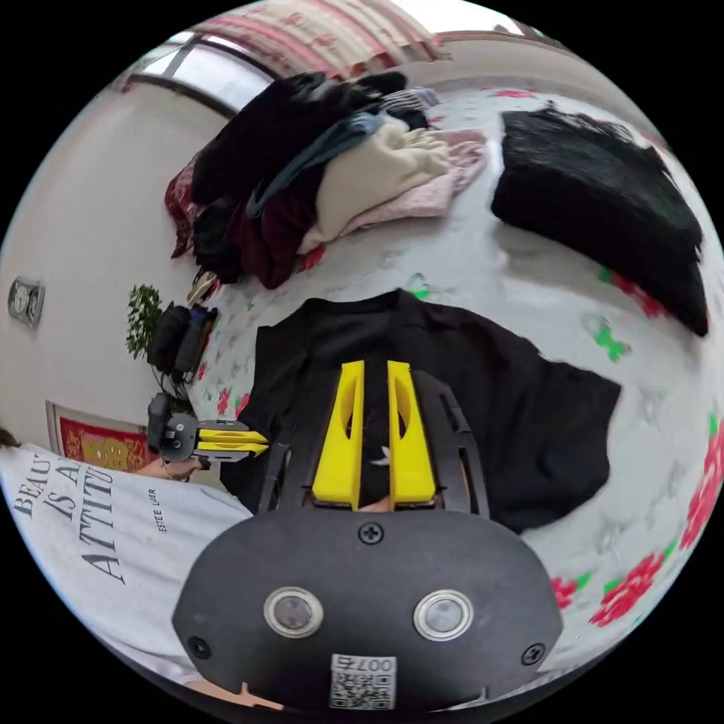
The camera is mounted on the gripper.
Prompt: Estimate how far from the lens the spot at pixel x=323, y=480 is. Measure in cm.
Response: 6.3 centimeters

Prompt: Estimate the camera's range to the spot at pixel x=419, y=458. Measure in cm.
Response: 6.9 centimeters

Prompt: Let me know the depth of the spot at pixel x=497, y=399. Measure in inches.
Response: 7.7 inches

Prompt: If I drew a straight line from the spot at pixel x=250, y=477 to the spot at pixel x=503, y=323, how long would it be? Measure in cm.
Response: 51.8 centimeters

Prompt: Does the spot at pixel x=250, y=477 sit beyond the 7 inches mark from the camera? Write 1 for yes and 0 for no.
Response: 1

